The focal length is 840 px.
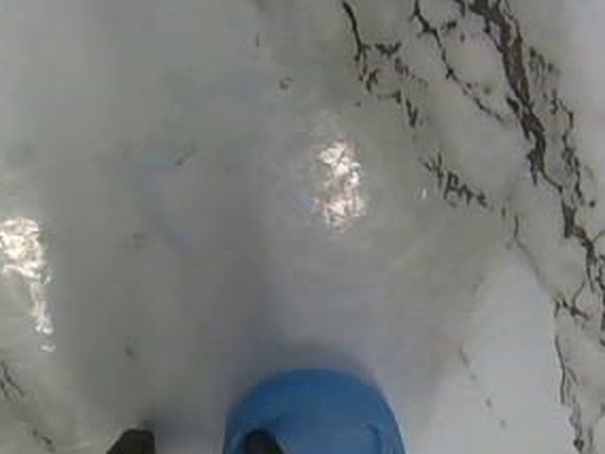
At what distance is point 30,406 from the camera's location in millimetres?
141

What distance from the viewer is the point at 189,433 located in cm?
14.8

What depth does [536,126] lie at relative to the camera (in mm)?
134

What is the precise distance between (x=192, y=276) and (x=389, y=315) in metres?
0.035

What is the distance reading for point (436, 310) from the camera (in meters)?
0.145

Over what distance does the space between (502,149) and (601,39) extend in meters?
0.020

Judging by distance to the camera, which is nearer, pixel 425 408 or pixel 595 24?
pixel 595 24

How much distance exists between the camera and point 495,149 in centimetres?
13.4

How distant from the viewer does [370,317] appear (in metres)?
0.143

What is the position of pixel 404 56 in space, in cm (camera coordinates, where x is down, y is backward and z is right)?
(-2.4, -12.6, 1.4)

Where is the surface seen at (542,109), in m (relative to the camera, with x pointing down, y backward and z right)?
(-0.017, -0.133, 0.036)

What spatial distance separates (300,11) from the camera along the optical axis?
121 millimetres

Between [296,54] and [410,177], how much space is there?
0.027m

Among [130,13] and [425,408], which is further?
[425,408]

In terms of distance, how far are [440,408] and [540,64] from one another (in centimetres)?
6.3

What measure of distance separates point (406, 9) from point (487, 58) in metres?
0.014

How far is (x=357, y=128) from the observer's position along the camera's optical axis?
0.129 metres

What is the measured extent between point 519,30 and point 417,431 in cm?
7.3

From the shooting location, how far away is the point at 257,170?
0.130m

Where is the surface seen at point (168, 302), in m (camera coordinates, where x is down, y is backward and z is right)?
(0.013, -0.137, -0.022)

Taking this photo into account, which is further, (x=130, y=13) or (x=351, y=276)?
(x=351, y=276)
